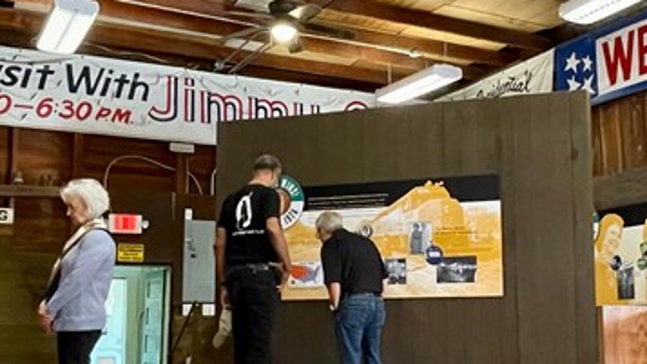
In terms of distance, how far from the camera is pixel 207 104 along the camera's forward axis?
380 inches

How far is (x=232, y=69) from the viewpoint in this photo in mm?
10174

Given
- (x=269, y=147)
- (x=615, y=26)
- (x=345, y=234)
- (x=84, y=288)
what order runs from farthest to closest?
(x=615, y=26) > (x=269, y=147) > (x=345, y=234) > (x=84, y=288)

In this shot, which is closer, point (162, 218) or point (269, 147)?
point (269, 147)

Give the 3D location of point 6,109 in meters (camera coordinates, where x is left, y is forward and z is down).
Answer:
(3.16, 8.74, -0.72)

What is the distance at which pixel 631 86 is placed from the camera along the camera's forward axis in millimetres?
7545

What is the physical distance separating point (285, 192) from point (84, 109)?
3707 mm

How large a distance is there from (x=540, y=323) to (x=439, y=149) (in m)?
1.39

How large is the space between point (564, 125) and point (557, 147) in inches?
6.1

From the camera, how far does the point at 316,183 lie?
617 cm

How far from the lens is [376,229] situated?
5.92 m

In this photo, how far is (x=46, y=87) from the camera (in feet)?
29.3

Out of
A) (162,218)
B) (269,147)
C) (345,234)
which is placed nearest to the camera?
(345,234)

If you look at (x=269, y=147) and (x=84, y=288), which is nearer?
(x=84, y=288)

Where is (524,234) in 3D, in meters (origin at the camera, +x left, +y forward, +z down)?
(-1.35, 5.51, 0.35)

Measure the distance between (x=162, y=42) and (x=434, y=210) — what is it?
5.04 metres

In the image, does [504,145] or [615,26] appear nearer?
[504,145]

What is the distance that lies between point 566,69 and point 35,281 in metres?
5.94

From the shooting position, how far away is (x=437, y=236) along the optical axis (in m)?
5.74

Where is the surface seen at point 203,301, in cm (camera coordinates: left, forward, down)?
(136, 969, 138)

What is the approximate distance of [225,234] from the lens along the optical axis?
5.26 m

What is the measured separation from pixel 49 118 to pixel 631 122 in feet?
19.2

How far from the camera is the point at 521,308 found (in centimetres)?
544
